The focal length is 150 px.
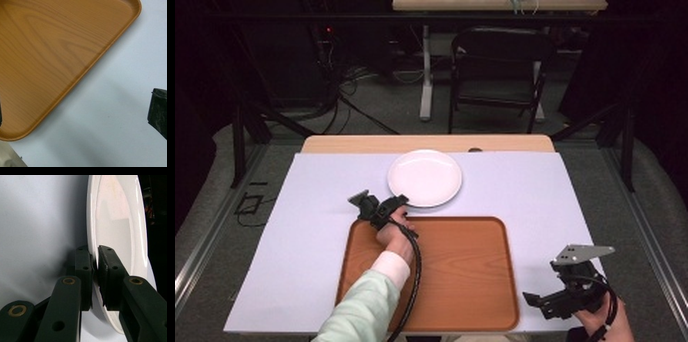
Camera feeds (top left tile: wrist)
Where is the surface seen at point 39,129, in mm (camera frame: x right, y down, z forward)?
(-51, 53, 170)

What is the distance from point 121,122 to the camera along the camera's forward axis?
7.00 inches

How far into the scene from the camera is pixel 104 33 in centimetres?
21.8

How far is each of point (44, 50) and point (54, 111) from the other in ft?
0.283

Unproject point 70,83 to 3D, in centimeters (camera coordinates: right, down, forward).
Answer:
(-1.6, 0.0, 18.7)

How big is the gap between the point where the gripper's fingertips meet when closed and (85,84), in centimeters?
8.1

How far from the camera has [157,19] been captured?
0.233 meters

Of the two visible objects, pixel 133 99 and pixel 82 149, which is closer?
pixel 82 149

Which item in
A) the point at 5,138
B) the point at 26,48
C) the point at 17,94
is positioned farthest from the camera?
the point at 26,48

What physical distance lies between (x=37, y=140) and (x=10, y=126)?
3.6 cm

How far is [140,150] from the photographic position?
0.168 metres

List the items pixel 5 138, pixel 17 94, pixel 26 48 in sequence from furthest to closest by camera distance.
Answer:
pixel 26 48, pixel 17 94, pixel 5 138

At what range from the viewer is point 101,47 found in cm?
20.8

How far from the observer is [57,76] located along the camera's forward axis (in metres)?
0.191

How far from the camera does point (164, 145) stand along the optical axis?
0.171 meters

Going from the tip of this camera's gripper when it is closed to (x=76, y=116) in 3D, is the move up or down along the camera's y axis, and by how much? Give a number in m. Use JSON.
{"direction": "down", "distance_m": 0.032}

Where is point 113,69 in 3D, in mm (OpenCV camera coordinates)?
(37, -18, 202)

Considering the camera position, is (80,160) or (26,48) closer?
(80,160)

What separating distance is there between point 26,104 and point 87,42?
0.376 feet

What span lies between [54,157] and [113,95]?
0.321 feet

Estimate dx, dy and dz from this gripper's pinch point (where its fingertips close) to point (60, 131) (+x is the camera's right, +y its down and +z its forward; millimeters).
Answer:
(-19, 49, 58)

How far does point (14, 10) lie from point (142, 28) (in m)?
0.199

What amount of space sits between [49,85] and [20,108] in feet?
0.148

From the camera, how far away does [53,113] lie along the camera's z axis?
0.583ft

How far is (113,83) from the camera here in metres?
0.194

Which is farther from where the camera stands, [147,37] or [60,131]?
[147,37]

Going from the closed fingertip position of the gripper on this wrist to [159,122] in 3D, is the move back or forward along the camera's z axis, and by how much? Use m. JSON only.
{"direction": "back", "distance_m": 0.020}
